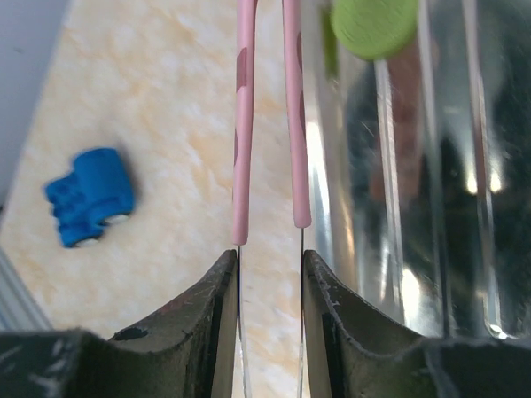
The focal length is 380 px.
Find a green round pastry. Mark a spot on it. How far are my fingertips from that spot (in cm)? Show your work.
Where the fingertips would meet: at (272, 256), depth ≈ 14.9 cm
Green round pastry: at (375, 11), depth ≈ 19.9 cm
Ahead = object depth − fingertip depth = 19.9 − 14.9 = 5.0 cm
Right of the fingertips ≈ 5.2 cm
Down from the fingertips ≈ -12.0 cm
Total distance = √(ahead² + right² + down²) = √(5.0² + 5.2² + (-12.0)²) = 14.0 cm
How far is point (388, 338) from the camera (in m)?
0.07
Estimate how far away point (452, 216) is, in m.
0.19
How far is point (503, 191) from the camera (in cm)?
17.9
